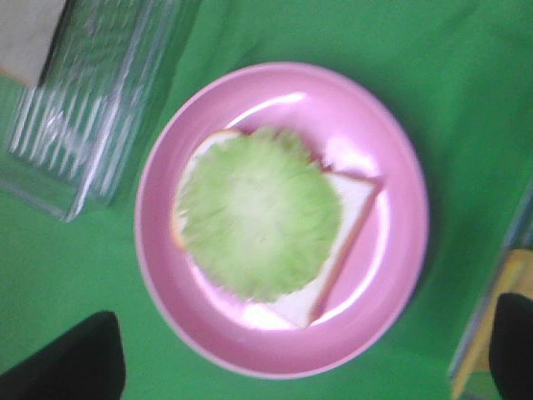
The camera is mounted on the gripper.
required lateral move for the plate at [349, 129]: right
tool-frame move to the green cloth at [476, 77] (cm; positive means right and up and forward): (12.0, 4.3, 21.8)
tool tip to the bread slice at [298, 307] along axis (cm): 18.1
